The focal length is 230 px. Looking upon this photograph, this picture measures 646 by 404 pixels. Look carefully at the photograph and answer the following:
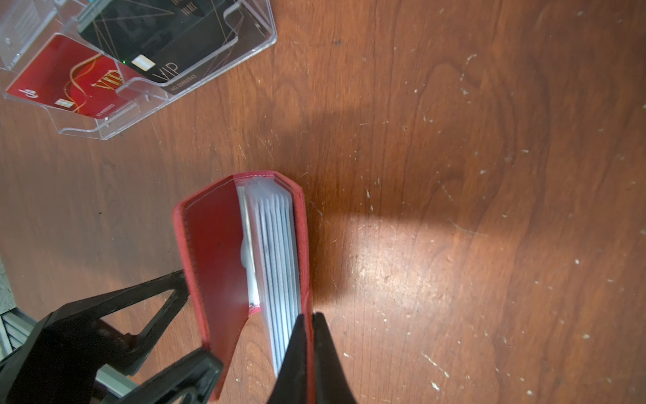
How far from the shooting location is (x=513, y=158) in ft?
0.348

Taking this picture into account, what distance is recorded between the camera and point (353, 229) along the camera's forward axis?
0.141 m

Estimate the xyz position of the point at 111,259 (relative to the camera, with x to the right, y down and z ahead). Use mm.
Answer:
(-229, 67, 261)

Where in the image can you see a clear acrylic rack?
(251, 37)

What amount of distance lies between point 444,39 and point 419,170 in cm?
5.8

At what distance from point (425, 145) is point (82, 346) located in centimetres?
24.2

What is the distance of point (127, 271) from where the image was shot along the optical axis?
0.252m

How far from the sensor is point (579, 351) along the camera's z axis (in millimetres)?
112

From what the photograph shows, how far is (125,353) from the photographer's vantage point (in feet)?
0.534

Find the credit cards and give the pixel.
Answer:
[278,258]

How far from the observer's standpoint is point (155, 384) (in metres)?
0.095

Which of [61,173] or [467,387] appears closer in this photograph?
[467,387]

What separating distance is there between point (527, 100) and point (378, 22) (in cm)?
7.7

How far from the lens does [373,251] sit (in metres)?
0.139

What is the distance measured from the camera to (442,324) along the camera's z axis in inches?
5.28

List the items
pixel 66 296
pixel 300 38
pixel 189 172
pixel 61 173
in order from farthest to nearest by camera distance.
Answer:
pixel 66 296, pixel 61 173, pixel 189 172, pixel 300 38

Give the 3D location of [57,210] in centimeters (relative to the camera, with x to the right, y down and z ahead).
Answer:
(-32.0, 1.5, 28.6)

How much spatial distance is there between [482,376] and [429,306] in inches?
1.85

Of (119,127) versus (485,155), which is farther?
(119,127)
